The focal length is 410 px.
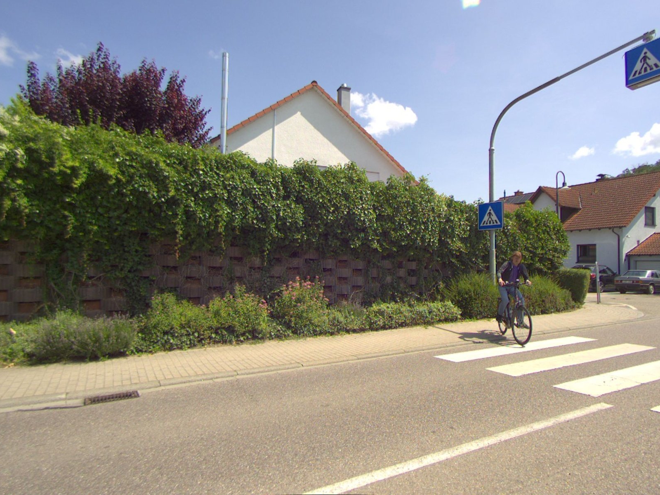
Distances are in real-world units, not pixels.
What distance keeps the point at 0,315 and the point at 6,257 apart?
3.04 ft

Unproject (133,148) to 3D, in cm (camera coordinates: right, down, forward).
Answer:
(-340, -164, 700)

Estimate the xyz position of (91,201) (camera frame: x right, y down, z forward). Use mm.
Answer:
(-4067, -750, 6906)

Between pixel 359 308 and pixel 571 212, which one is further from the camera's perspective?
pixel 571 212

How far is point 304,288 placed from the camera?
8452 millimetres

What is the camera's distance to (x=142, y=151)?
7049mm

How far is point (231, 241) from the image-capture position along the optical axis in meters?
8.67

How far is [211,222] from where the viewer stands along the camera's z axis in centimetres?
796

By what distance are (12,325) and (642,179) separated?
37.4 metres

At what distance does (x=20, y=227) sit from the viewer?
21.3 feet

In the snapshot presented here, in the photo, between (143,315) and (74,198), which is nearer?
(74,198)

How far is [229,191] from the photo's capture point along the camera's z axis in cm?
797

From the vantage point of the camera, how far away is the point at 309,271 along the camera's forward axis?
9539 mm

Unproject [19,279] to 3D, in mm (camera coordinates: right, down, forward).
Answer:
(-5234, 510, 6812)

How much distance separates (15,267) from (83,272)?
0.97m

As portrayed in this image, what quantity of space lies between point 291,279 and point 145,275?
2872 millimetres

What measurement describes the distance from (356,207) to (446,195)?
3652 millimetres

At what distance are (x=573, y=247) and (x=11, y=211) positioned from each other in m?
33.7

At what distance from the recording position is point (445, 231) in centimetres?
1113

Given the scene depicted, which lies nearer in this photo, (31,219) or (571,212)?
(31,219)

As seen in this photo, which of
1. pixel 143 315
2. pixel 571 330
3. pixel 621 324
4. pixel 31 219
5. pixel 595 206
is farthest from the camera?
pixel 595 206

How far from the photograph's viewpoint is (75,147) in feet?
21.7

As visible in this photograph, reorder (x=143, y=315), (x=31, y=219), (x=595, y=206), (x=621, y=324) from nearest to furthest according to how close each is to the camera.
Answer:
(x=31, y=219)
(x=143, y=315)
(x=621, y=324)
(x=595, y=206)
